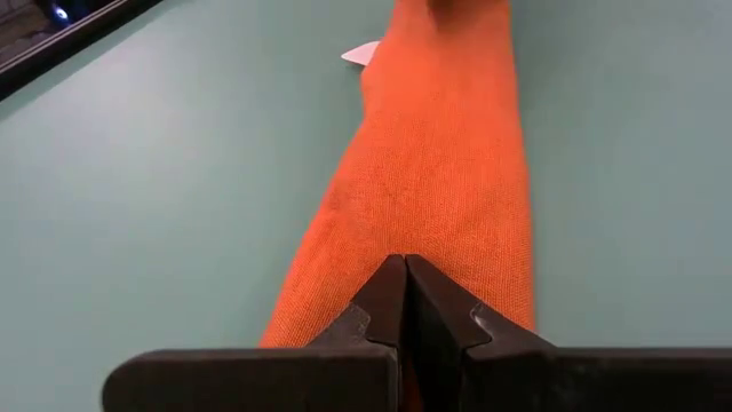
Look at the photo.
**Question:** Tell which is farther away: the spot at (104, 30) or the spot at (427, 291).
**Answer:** the spot at (104, 30)

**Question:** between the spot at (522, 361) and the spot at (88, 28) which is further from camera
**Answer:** the spot at (88, 28)

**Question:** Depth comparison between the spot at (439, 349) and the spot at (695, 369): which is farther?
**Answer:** the spot at (439, 349)

